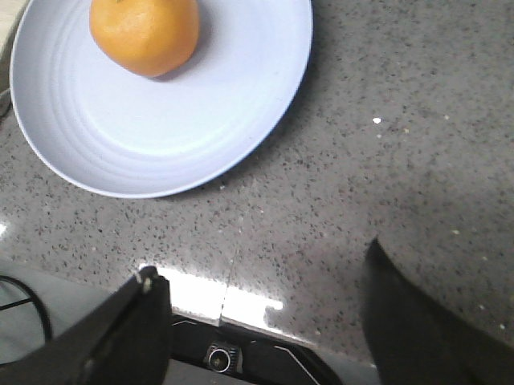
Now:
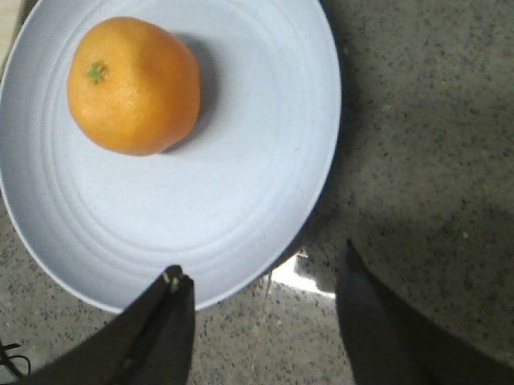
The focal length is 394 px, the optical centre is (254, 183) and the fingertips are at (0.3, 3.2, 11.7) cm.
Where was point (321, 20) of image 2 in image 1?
out of view
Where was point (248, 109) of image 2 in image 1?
[237, 45]
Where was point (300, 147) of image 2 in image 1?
[279, 71]
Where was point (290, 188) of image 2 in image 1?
[271, 101]
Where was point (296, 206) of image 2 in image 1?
[275, 112]
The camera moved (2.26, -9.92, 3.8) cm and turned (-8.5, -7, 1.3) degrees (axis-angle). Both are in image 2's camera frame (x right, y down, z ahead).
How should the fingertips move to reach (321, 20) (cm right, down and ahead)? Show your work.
Same point in image 1: out of view, so can't triangulate
Estimated depth ≈ 19.8 cm
Right of the camera = (x - centre x) × depth / focal length = (321 - 254) × 19.8 / 394 = 3.4 cm
Down from the camera = (y - centre y) × depth / focal length = (20 - 183) × 19.8 / 394 = -8.2 cm
From the fingertips = (right, down, depth) - fingertips = (3.4, -8.2, 19.8) - (0.3, 3.2, 11.7) = (3.1, -11.4, 8.1) cm
Between the fingers? no
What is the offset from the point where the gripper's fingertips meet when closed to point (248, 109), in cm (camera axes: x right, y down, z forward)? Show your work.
Same point in image 1: (237, 45)
Lens distortion: small
With the camera's turn undone = (237, 45) rotated by (8.5, 7, -1.3) degrees = (282, -25)
Disparity in y = -25 - 109 = -134 px
Pixels from centre = -25 - 183 = -208 px
Depth = (focal length × move down - pixels from centre × move ahead) / disparity = (394 × (-9.92) - (-208) × 3.8) / (-134) = (-3908.48 - (-790.4)) / (-134) = -3118.08 / (-134) = 23.3 cm
Right of the camera = (x - centre x) × depth / focal length = (248 - 254) × 23.3 / 394 = -0.4 cm
Down from the camera = (y - centre y) × depth / focal length = (109 - 183) × 23.3 / 394 = -4.4 cm
From the fingertips = (right, down, depth) - fingertips = (-0.4, -4.4, 23.3) - (0.3, 3.2, 11.7) = (-0.7, -7.6, 11.6) cm
Between the fingers? no
